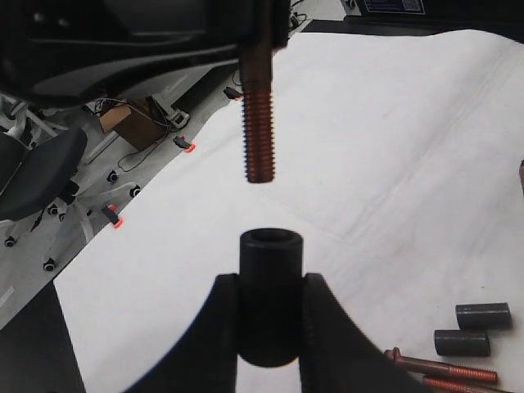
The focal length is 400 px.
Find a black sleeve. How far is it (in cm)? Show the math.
Position in the image: (270, 256)
Edge pixels: (268, 367), (271, 228)
Size in the image = √((271 - 268)² + (367 - 228)²) = 139 px
Real size ≈ 3.6 cm
Distance from the camera = focal length · real size / size in the image = 400 · 3.6 / 139 = 10.4 cm
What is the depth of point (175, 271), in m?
0.49
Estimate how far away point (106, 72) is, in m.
0.10
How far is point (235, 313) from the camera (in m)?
0.09
